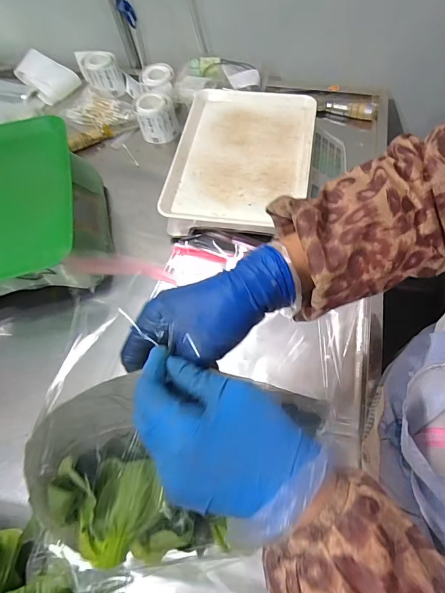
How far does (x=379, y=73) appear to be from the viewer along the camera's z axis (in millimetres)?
647

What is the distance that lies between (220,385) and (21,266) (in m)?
0.39

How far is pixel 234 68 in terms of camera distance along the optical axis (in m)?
0.70

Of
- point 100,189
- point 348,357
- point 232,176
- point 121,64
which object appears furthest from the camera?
point 121,64

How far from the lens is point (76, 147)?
731mm

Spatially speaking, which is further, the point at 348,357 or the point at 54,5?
the point at 54,5

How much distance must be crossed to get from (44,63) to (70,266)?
495 millimetres

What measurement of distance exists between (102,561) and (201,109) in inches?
24.87

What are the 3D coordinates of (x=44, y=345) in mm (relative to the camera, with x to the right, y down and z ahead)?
(-250, 67, 585)

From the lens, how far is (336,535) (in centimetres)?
18.7

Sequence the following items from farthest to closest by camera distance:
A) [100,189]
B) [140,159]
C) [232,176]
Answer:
1. [140,159]
2. [100,189]
3. [232,176]

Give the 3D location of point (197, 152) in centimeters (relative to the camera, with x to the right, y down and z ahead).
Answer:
(-3.2, -22.8, 59.3)

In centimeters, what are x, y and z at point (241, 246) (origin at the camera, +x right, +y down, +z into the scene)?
(3.5, -8.1, 58.6)

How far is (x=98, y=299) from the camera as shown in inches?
23.52

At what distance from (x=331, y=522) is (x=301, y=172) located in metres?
0.48

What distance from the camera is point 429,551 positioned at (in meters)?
0.20

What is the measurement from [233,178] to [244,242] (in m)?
0.10

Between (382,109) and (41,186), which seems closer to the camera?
(41,186)

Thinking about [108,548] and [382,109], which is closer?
[108,548]

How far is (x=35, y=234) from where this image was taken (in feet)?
1.74

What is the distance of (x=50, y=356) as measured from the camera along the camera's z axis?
57.3 cm

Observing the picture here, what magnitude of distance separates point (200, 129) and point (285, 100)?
0.15m

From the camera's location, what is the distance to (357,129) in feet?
2.38
